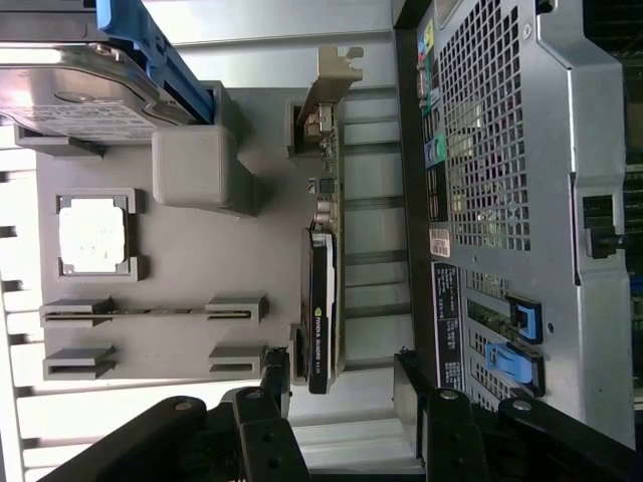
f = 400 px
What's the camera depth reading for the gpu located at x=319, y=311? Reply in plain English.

Along the camera's viewing axis, the gpu located at x=319, y=311 is 212 mm out.

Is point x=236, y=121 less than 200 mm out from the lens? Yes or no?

no

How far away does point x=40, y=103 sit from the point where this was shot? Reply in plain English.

Point x=40, y=103 appears at a camera distance of 179 mm.

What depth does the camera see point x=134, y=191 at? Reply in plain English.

The distance between the camera and point x=134, y=191 comes out to 270 mm.

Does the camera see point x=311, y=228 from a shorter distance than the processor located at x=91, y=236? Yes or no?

yes

